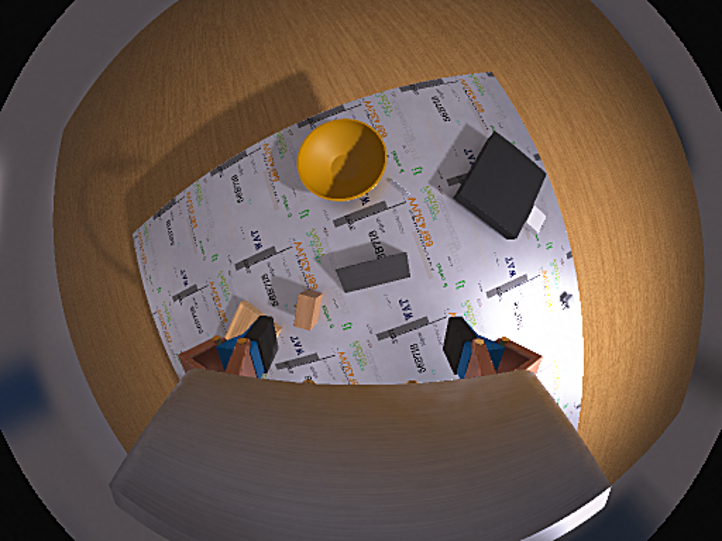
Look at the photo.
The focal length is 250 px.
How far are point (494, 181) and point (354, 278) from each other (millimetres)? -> 338 millimetres.
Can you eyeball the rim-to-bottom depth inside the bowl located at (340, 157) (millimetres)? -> 57 millimetres.
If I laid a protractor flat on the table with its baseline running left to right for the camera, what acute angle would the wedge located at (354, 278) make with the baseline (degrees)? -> 14°.
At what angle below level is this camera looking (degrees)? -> 84°.
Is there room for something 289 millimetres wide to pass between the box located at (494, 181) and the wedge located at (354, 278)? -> No.
